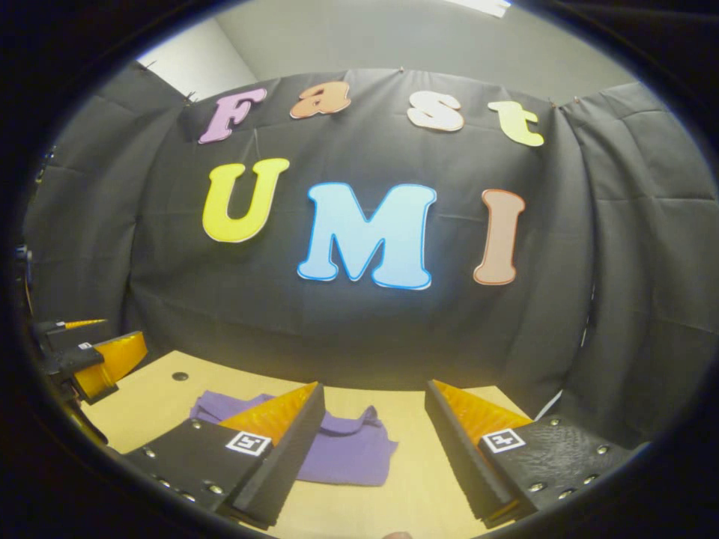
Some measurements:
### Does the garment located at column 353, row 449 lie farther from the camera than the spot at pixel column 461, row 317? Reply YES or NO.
NO

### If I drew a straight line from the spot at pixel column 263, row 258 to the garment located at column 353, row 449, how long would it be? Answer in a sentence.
A string stretched from the spot at pixel column 263, row 258 to the garment located at column 353, row 449 would measure 55 cm.

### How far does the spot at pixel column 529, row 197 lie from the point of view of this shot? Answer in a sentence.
The picture puts the spot at pixel column 529, row 197 at a depth of 56 cm.

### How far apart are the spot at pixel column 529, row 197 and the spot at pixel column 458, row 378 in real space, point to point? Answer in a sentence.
The spot at pixel column 458, row 378 lies at a distance from the spot at pixel column 529, row 197 of about 65 cm.

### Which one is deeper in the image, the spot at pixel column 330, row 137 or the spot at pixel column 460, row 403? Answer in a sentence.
Of the pair the spot at pixel column 460, row 403 and the spot at pixel column 330, row 137, the one farther out is the spot at pixel column 330, row 137.

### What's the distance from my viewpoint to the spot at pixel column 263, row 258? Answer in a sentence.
The camera sees the spot at pixel column 263, row 258 at a depth of 61 cm.

